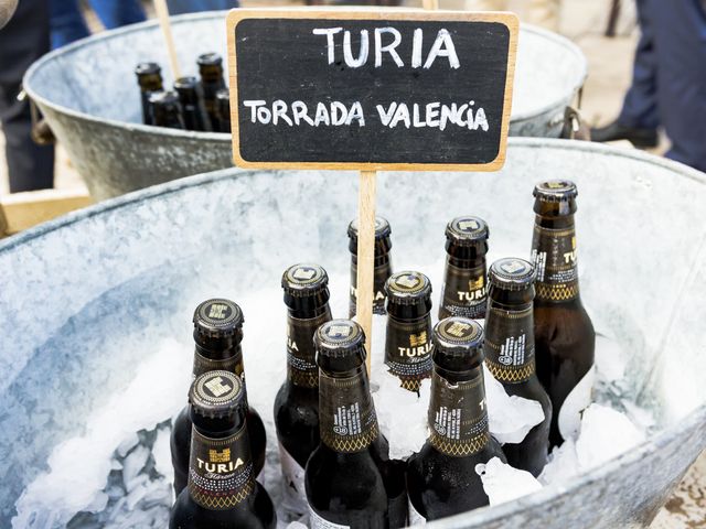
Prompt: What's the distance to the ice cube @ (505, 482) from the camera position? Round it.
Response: Its depth is about 0.73 meters.

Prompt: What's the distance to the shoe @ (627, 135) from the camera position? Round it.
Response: Its depth is about 1.89 meters.

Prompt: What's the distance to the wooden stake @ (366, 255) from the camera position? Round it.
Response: Its depth is about 0.77 meters.

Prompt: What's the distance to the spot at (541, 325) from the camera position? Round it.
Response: Its depth is about 0.88 meters.

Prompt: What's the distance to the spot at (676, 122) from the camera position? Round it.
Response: Its depth is about 1.51 meters.

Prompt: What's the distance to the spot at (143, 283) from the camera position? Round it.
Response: Its depth is about 0.87 meters.

